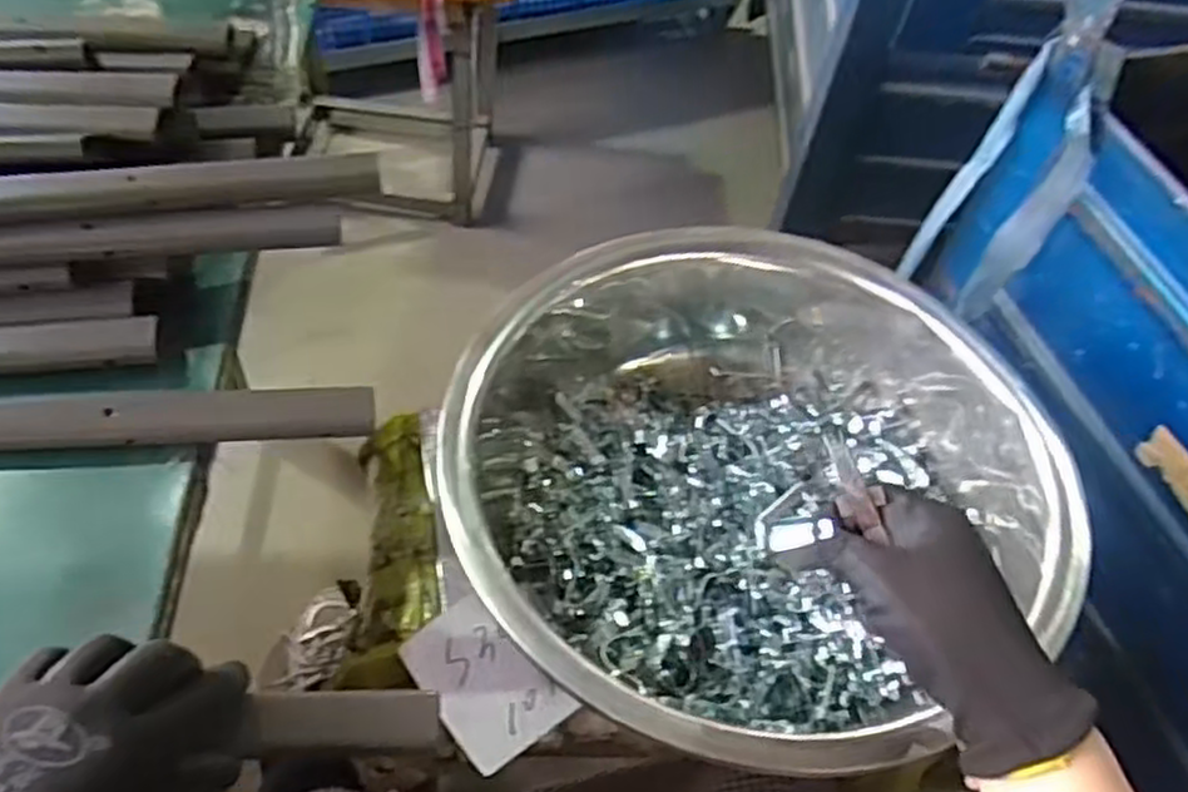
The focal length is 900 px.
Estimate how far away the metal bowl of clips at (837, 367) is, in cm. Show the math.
Edge pixels: (433, 490), (1084, 490)
Real size ≈ 42.1 cm
Size in the image = 1084 − 433 = 651 px
Distance from the camera = focal length × real size / size in the image = 900 × 42.1 / 651 = 58.2 cm
